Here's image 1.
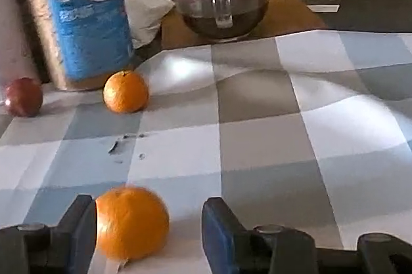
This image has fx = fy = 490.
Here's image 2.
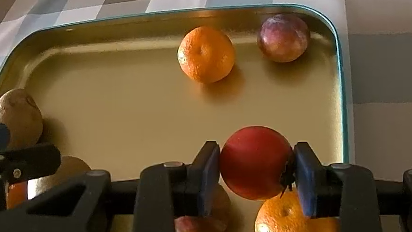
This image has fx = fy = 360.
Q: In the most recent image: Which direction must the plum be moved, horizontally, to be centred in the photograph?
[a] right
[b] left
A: [b] left
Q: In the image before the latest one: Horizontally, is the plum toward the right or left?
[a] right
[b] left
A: [b] left
